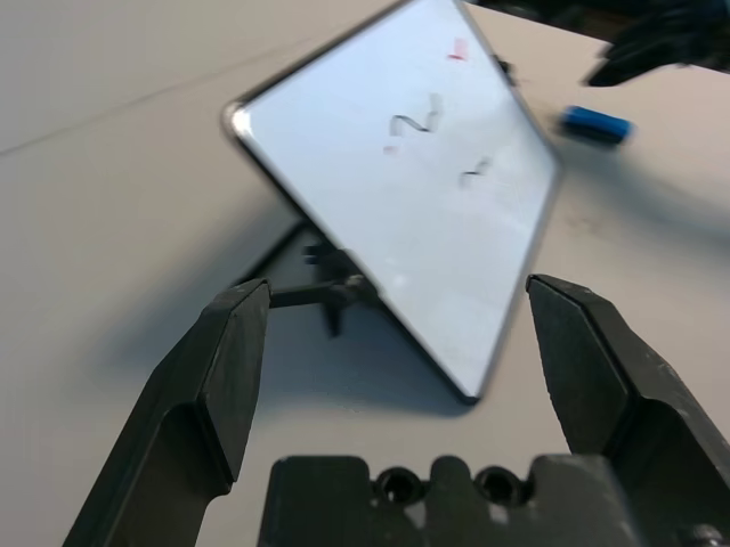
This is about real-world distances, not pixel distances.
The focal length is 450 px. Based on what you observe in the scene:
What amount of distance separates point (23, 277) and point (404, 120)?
0.785 ft

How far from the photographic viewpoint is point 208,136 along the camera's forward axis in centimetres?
37.8

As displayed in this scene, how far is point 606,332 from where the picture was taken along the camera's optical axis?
84 mm

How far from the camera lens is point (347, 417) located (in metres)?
0.223

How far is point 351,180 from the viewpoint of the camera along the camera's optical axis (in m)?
0.230

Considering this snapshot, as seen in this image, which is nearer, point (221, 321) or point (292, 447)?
point (221, 321)

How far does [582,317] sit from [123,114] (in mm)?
421

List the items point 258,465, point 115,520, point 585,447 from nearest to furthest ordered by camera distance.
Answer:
point 115,520 < point 585,447 < point 258,465

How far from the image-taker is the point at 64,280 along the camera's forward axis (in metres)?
0.254

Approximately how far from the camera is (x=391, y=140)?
263 mm

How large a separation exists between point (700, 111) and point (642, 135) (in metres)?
0.123

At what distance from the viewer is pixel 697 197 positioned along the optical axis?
16.37 inches

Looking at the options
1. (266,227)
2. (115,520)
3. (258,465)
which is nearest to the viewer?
(115,520)

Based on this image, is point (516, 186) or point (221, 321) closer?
point (221, 321)

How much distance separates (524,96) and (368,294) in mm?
429

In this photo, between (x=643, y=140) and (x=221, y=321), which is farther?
(x=643, y=140)

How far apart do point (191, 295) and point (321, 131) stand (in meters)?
0.120

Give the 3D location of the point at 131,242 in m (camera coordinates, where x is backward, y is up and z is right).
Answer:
(-0.283, 0.021, -0.148)

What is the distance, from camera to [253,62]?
50.1cm

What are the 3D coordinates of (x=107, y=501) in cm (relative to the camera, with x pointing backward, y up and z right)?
(-6.4, -3.2, -3.7)

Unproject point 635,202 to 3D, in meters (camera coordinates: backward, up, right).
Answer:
(-0.401, 0.066, 0.241)

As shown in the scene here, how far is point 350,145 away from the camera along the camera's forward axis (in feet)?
0.777

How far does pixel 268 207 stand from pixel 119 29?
0.378m
